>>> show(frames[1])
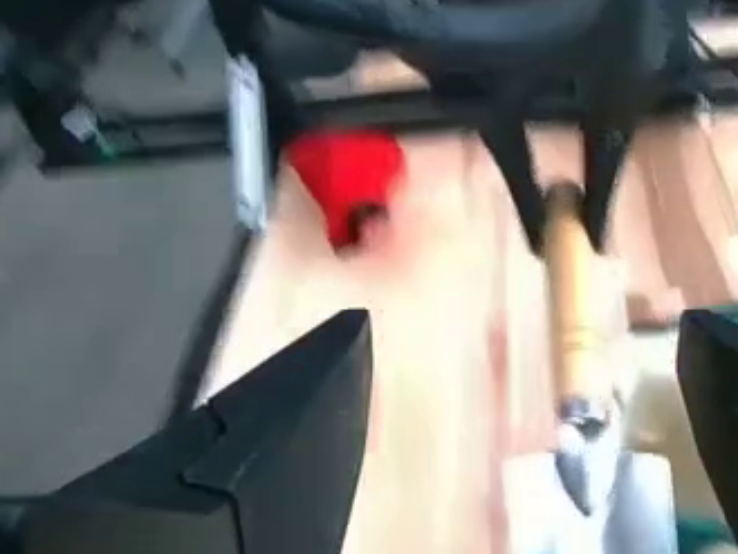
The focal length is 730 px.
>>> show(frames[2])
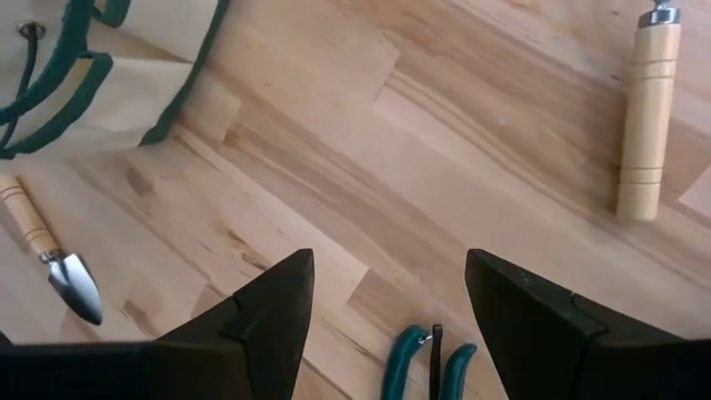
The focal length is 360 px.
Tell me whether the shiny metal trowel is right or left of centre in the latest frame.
left
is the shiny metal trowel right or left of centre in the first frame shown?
right
